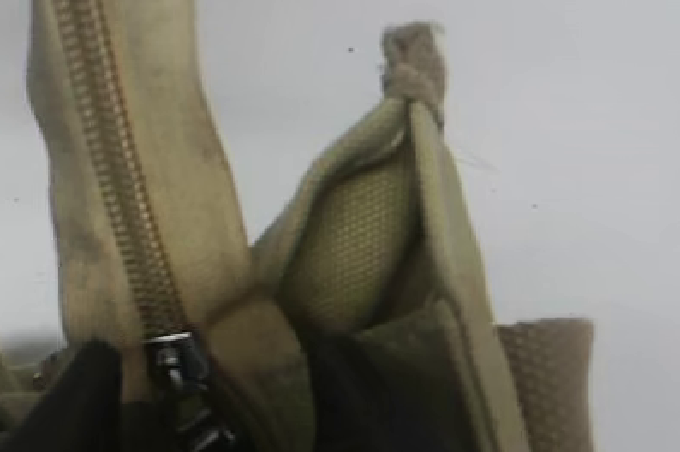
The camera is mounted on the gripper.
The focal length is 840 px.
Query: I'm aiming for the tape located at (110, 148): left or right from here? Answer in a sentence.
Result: With the gripper as reference, the tape located at (110, 148) sits to the left.
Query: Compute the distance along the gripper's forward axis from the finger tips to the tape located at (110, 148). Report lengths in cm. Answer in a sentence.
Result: Along the gripper's pointing direction, the tape located at (110, 148) lies ahead of the fingertips by 0.8 centimeters.
